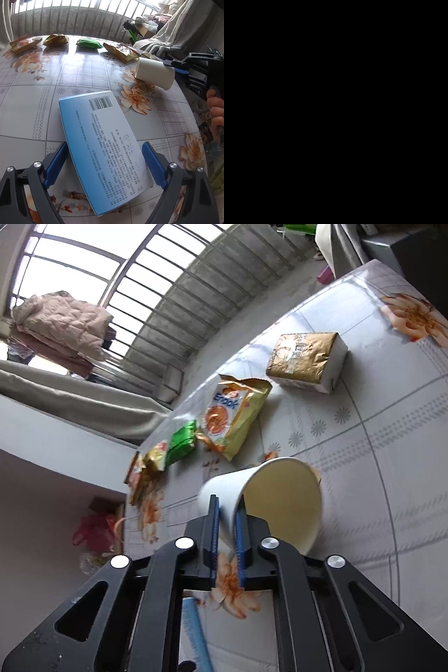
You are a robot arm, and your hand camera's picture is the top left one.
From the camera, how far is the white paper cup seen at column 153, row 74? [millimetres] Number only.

218

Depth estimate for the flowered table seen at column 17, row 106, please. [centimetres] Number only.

11.3

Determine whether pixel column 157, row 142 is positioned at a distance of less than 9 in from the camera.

yep

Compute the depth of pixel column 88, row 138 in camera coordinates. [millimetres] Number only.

103

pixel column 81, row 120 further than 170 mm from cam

nope

